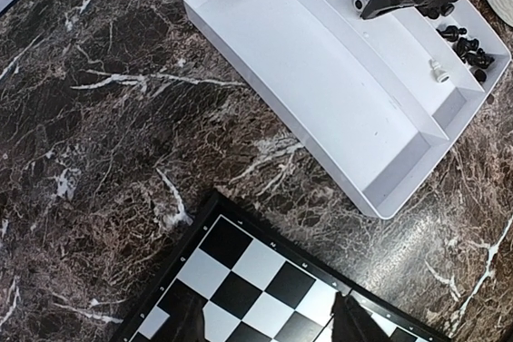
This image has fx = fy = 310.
In this image, the white tray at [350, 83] sits on the gripper's right.
In the end effector frame, the vertical misalignment between the approach axis and the white tray is 3 centimetres up.
In this image, the depth of the white tray is roughly 28 centimetres.
